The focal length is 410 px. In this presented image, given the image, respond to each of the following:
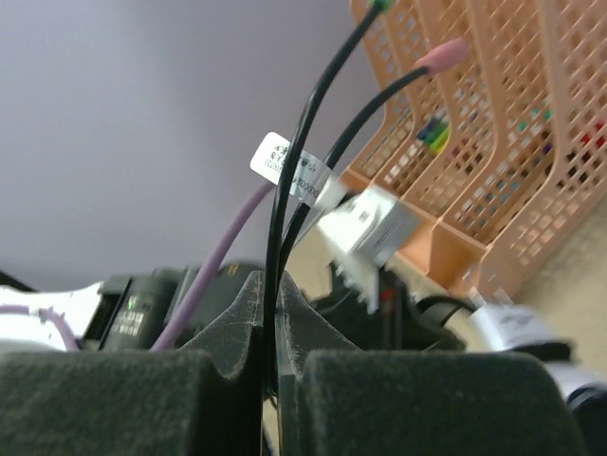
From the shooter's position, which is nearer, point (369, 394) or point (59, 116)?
point (369, 394)

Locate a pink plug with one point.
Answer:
(443, 54)

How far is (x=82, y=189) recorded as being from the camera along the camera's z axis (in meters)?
0.717

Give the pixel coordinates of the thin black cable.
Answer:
[274,237]

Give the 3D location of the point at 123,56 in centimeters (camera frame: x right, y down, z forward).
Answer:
(-29.8, -28.3, 66.2)

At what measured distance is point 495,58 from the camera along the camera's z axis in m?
0.462

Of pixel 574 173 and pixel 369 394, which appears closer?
pixel 369 394

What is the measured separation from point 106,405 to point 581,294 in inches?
20.79

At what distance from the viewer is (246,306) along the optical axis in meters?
0.104

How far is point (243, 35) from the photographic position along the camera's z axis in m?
0.722

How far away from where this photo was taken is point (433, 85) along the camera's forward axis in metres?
0.631

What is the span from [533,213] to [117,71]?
0.645 metres

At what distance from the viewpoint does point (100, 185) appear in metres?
0.725

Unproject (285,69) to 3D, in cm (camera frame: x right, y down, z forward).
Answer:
(-3.5, -29.6, 77.6)

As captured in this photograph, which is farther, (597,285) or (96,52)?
(96,52)

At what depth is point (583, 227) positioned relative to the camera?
49.2 cm

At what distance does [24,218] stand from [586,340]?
83.7 centimetres

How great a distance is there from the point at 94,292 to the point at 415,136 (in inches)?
20.30

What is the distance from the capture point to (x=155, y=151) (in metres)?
0.741
